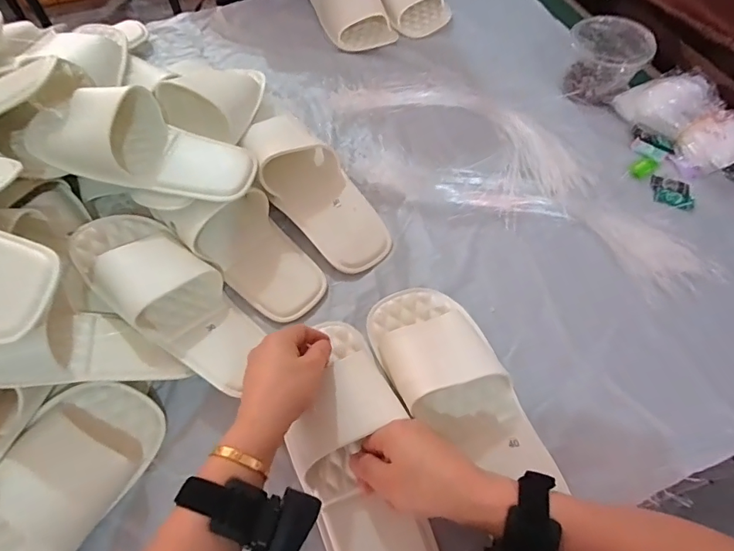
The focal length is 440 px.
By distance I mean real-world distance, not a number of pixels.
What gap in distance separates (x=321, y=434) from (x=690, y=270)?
461 millimetres

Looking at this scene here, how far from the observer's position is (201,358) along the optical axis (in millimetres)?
455

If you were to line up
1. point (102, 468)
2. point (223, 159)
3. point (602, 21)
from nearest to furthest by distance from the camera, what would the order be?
point (102, 468)
point (223, 159)
point (602, 21)

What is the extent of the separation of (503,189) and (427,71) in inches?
9.93

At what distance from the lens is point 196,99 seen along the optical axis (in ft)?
1.753

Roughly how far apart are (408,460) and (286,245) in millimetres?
298

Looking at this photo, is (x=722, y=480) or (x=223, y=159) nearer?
(x=223, y=159)

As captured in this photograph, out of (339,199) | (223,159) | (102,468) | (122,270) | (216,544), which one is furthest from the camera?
(339,199)

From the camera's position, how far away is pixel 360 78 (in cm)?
69.7

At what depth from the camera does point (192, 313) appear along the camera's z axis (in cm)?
48.5

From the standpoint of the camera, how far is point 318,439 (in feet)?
1.312

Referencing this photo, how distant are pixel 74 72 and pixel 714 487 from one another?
147.8 centimetres

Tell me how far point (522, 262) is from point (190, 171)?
404 mm

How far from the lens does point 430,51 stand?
0.750 metres

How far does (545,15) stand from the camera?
0.817 meters

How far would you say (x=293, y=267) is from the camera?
0.535 metres

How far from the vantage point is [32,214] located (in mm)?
468

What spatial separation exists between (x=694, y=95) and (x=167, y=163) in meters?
0.695

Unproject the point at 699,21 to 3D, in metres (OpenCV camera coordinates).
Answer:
(0.471, -0.362, 0.662)

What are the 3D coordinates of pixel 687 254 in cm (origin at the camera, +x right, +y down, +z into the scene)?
(37.4, -2.5, 53.9)

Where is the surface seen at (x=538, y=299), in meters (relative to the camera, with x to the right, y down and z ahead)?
(0.196, 0.028, 0.522)

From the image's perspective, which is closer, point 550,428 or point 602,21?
point 550,428

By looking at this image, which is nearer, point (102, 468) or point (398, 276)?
point (102, 468)
